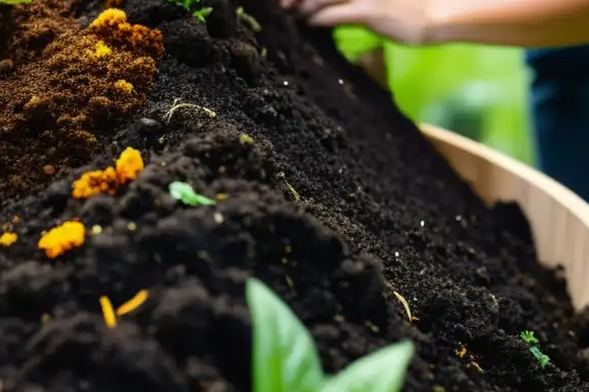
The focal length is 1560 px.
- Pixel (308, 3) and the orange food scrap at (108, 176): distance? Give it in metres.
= 0.45
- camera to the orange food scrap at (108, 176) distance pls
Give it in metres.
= 0.93
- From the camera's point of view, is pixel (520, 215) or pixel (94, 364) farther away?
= pixel (520, 215)
